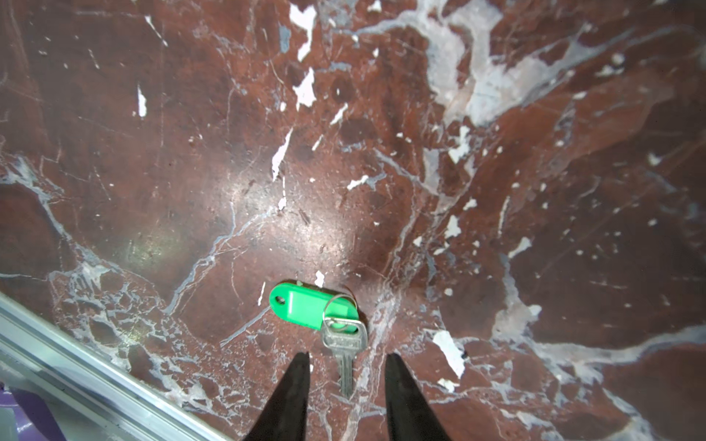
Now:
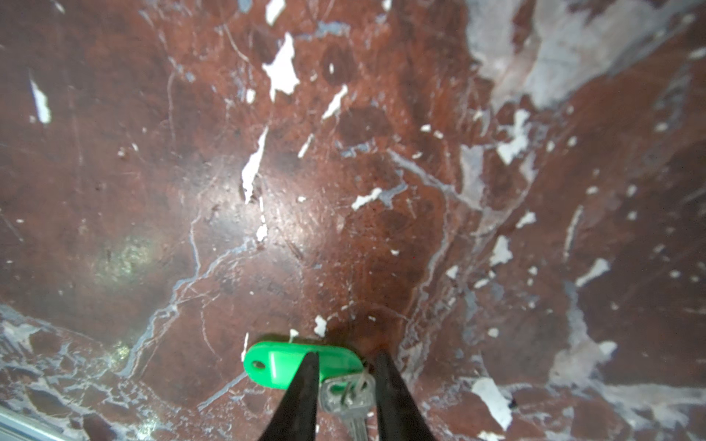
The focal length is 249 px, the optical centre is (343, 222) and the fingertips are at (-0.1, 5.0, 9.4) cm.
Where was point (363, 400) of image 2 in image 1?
[354, 342]
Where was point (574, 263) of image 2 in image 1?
[505, 239]
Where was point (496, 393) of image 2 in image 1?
[452, 344]
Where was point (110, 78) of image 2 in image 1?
[191, 89]
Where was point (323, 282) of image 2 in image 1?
[323, 243]
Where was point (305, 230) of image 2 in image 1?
[313, 203]
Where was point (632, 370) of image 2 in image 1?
[555, 330]
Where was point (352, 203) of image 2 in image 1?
[347, 185]
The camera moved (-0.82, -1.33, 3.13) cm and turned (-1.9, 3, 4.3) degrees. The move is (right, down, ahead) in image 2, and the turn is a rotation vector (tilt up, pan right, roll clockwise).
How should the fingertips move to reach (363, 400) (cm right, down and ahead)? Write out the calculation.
In image 1: (354, 342)
Lens distortion: small
Without the rotation = (354, 342) rotated by (1.9, -3, -4.3) degrees = (349, 331)
Disparity in y = 331 - 400 = -69 px
Pixels from centre = 331 - 222 = 109 px
Depth = (focal length * move down - pixels from centre * move ahead) / disparity = (249 * (-1.33) - 109 * 3.13) / (-69) = (-331.17 - 341.17) / (-69) = -672.34 / (-69) = 9.7 cm
Right of the camera: about 0.8 cm
Down from the camera: about 6.5 cm
Offset = (right, down, depth) - fingertips = (0.8, 6.5, 9.7) - (-0.1, 5.0, 9.4) = (0.9, 1.5, 0.3) cm
Between the fingers? maybe
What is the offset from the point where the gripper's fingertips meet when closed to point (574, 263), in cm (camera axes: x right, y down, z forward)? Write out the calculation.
In image 1: (505, 239)
Lens distortion: small
Without the rotation = (505, 239) rotated by (1.9, -3, -4.3) degrees = (487, 219)
Disparity in x = 487 - 574 = -87 px
Pixels from centre = 487 - 343 = 144 px
Depth = (focal length * move right - pixels from centre * move ahead) / disparity = (249 * (-0.82) - 144 * 3.13) / (-87) = (-204.18 - 450.72) / (-87) = -654.9 / (-87) = 7.5 cm
Right of the camera = (x - centre x) * depth / focal length = (574 - 343) * 7.5 / 249 = 7.0 cm
Down from the camera = (y - centre y) * depth / focal length = (263 - 222) * 7.5 / 249 = 1.2 cm
Offset = (right, down, depth) - fingertips = (7.0, 1.2, 7.5) - (-0.1, 5.0, 9.4) = (7.1, -3.8, -1.9) cm
Between the fingers? no
